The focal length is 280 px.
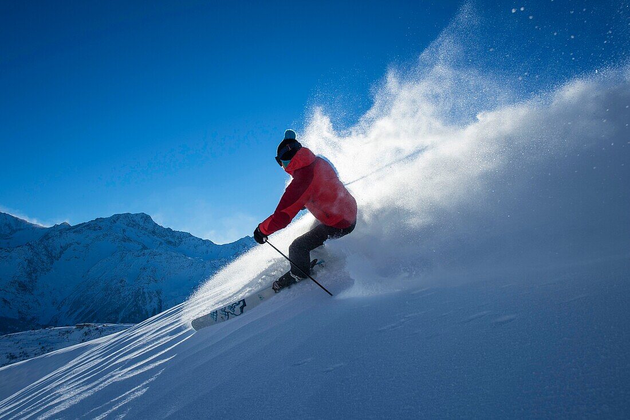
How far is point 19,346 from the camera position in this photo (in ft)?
83.2

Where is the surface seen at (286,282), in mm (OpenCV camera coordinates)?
(-453, 1134, 4348)

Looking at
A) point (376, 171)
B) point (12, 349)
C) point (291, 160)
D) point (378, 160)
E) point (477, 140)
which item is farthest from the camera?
point (12, 349)

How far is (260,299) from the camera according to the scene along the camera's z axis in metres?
4.37

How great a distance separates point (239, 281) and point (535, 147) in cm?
616

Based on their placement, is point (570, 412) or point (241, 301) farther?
point (241, 301)

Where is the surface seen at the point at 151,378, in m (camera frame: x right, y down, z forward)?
(-1.60, 1.65, 2.72)

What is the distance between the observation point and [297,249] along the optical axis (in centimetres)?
428

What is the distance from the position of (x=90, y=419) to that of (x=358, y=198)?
14.9 ft

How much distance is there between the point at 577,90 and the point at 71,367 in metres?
11.1

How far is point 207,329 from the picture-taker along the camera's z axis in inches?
161

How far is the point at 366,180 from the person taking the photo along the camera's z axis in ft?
21.7

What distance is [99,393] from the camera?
292 centimetres

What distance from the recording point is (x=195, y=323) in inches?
171

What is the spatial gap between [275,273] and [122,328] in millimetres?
38505

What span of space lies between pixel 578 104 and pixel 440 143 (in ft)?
7.61

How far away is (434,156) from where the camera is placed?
16.7 feet

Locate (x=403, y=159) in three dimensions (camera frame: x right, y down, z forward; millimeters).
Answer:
(2172, -1244, 6820)

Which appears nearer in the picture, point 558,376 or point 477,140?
point 558,376

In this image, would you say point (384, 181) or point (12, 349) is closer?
point (384, 181)

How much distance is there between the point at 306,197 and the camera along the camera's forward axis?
381 centimetres

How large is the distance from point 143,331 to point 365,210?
6.02 m

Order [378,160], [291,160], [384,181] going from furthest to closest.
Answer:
[378,160], [384,181], [291,160]
